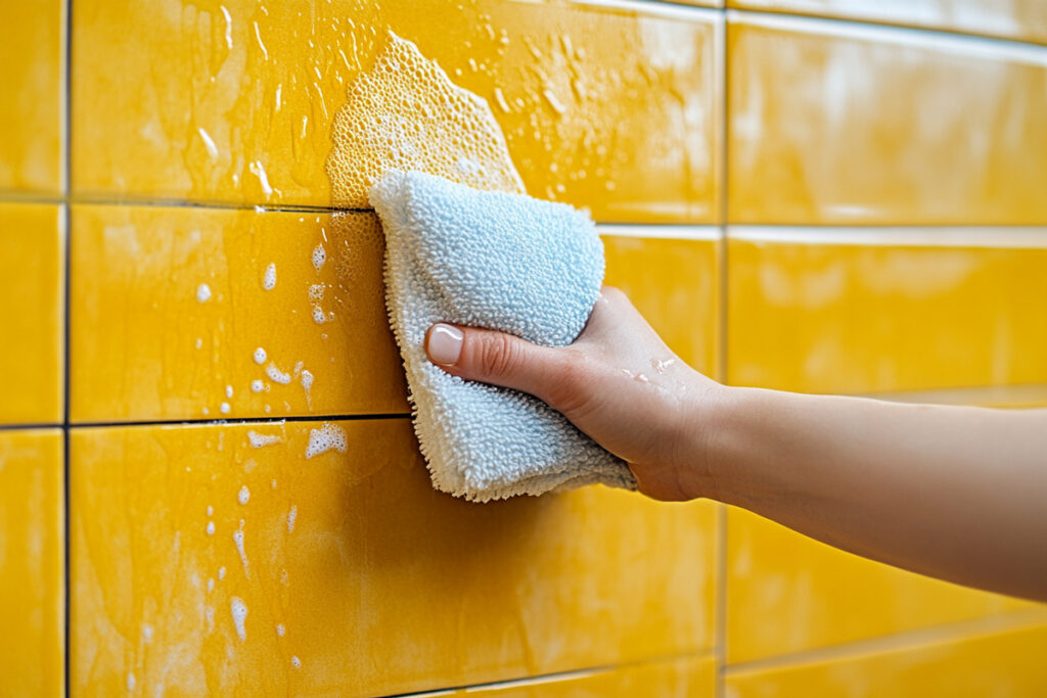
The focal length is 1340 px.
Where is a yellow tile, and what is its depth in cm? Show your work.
Position in the image: (233, 318)
Edges: (74, 306), (388, 324)
Apparent size = sqrt((388 - 74)**2 + (324 - 306)**2) = 315 px
Actual size ~ 14.4 cm
Distance from the camera = focal length * actual size / apparent size = 1340 * 14.4 / 315 = 61.3 cm
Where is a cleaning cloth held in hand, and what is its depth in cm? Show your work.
Position in the image: (503, 294)
Edges: (459, 184), (528, 492)
Apparent size = sqrt((528 - 459)**2 + (492 - 184)**2) = 316 px
Actual size ~ 14.2 cm
Distance from the camera = focal length * actual size / apparent size = 1340 * 14.2 / 316 = 60.2 cm
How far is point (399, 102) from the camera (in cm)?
63.6
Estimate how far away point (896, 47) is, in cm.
74.4
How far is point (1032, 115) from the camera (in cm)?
78.2
